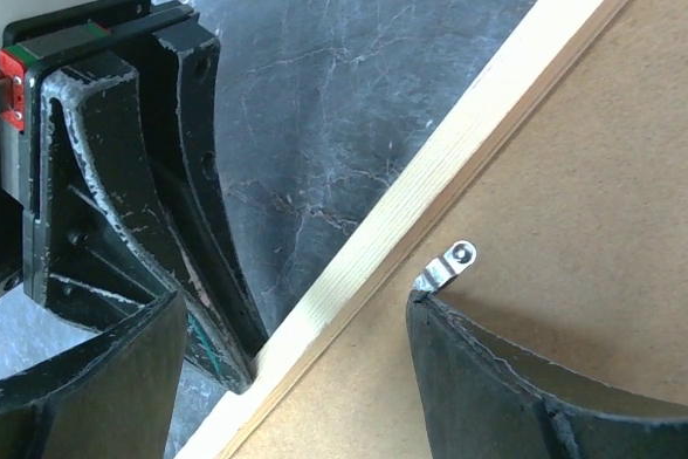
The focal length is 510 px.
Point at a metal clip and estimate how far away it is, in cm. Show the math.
Position in the image: (451, 264)
Edge pixels: (418, 290), (472, 245)
Apparent size = √((472 - 418)² + (290 - 245)²) = 70 px
True size ≈ 2.1 cm
Depth = focal length × true size / apparent size = 510 × 2.1 / 70 = 15.3 cm
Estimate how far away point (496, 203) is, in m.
0.141
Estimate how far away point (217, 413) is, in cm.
20.2
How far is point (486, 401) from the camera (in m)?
0.088
